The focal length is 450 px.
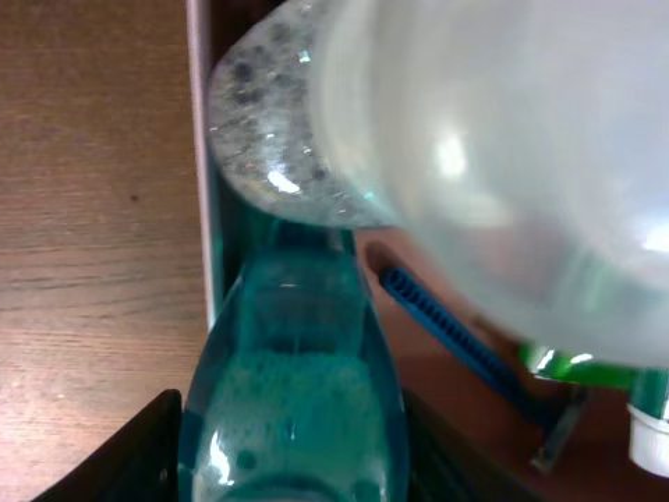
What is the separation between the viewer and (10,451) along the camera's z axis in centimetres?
22.4

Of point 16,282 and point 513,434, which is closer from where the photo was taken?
point 16,282

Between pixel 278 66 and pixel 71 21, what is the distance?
14.1cm

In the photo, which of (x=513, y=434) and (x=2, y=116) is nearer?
(x=2, y=116)

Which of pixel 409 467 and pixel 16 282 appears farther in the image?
pixel 16 282

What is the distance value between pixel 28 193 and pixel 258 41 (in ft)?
0.53

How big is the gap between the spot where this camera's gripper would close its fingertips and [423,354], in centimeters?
13.1

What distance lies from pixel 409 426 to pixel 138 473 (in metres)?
0.04

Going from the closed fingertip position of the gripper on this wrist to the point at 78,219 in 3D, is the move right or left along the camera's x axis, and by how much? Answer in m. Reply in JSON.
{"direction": "left", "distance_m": 0.104}

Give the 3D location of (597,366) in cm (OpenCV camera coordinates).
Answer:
(10.4, 4.6, 19.0)

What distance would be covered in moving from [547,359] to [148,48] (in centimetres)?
20.5

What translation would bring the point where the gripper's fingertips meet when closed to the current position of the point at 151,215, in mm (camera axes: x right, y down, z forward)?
(-71, -50, 98)

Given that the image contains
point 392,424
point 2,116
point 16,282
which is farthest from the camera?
point 16,282

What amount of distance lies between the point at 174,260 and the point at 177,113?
6.4 cm

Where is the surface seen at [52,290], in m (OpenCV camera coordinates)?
(-0.133, 0.019, 0.200)

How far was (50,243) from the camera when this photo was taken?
0.19 metres

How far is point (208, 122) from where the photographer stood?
0.299 ft

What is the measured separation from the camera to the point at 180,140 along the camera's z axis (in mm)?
185

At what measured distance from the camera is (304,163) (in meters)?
0.09

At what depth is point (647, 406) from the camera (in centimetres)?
17.3

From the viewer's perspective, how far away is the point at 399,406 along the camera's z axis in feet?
0.25

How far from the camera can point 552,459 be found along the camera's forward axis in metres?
0.21

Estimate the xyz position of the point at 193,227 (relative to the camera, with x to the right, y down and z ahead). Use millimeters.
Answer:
(-63, -10, 195)

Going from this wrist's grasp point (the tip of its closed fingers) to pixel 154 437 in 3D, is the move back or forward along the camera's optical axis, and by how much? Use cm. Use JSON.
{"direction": "back", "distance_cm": 2.3}

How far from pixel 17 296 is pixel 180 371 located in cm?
8.5

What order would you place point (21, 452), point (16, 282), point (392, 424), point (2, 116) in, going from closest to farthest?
1. point (392, 424)
2. point (2, 116)
3. point (16, 282)
4. point (21, 452)

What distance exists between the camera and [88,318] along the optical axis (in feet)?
0.67
